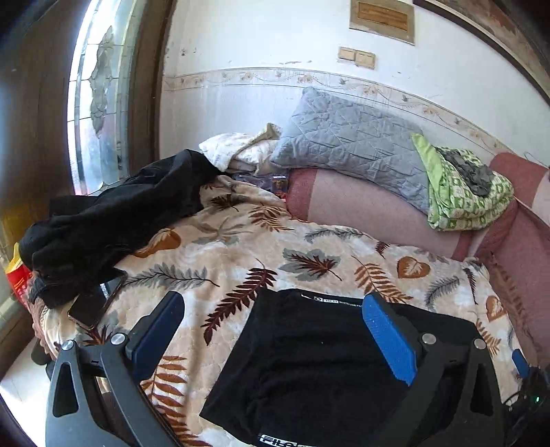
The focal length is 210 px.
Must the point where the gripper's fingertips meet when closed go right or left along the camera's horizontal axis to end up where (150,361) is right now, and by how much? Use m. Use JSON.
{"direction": "left", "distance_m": 0.049}

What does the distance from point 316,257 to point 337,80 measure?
77.7cm

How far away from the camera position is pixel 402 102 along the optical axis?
67.6 cm

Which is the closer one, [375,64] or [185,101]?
[375,64]

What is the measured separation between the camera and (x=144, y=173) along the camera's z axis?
1.742 ft

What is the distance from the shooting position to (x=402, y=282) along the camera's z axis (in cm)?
46.6

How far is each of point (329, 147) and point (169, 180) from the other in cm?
49.8

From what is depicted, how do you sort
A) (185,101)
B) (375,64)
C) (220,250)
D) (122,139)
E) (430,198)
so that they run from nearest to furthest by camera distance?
(220,250) → (430,198) → (375,64) → (122,139) → (185,101)

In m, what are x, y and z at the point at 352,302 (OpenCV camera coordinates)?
(0.161, 0.146, 0.397)

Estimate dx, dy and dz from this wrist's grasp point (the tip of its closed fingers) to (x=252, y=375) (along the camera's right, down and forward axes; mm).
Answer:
(-29, 167, 115)

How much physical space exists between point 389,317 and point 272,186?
702 millimetres

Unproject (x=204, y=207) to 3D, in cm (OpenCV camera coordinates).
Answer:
(-21.9, -7.5, 64.8)

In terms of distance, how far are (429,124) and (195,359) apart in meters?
1.134

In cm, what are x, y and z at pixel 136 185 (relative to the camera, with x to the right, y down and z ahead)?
(-34.0, -11.3, 43.9)

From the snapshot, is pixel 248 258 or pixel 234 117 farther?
pixel 234 117

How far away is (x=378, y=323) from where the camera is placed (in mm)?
86

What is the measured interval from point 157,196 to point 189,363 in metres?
0.391

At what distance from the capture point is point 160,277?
362mm

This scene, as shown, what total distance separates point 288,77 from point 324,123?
1.199ft

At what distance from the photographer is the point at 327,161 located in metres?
0.666

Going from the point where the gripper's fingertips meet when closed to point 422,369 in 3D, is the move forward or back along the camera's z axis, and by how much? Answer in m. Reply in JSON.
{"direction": "back", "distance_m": 0.085}

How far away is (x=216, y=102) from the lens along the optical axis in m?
0.934

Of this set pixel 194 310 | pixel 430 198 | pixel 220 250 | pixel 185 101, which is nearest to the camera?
pixel 194 310

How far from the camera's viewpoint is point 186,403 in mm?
192

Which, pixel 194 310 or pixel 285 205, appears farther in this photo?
pixel 285 205

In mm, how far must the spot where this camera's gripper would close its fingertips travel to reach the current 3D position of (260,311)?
253

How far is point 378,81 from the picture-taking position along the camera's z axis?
2.203 feet
